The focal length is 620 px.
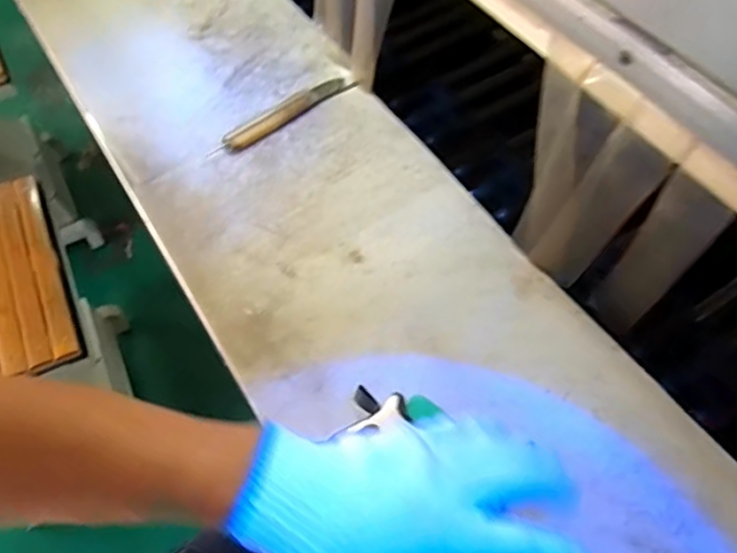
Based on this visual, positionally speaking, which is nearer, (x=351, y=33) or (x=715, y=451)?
(x=715, y=451)

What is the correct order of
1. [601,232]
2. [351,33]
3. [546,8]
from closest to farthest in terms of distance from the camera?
1. [546,8]
2. [601,232]
3. [351,33]

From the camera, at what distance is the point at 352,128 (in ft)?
2.322

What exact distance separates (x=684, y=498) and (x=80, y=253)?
145.2 cm

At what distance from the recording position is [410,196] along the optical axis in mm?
660

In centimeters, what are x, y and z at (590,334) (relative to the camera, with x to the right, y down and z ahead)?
(19.7, 5.2, 55.4)

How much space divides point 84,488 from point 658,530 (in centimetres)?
40.4

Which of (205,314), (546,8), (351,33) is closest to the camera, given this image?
(546,8)

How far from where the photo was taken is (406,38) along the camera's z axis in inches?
34.49

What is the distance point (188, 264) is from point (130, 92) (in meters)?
0.268

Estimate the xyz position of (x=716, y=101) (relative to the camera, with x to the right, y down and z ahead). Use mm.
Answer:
(205, -103, 373)

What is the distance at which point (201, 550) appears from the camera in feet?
2.056

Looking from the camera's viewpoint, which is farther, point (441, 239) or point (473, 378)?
point (441, 239)

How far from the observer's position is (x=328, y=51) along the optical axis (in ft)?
2.615

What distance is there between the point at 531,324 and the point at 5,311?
763 mm

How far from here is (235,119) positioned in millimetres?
733

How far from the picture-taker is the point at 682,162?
1.356 ft

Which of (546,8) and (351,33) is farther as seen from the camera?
(351,33)

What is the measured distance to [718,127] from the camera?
1.242 ft

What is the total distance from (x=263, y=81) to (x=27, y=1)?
413 mm

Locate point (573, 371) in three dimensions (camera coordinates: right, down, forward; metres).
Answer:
(0.177, 0.082, 0.536)

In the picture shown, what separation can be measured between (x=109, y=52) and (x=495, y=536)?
0.760m

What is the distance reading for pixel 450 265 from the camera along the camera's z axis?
0.601 metres
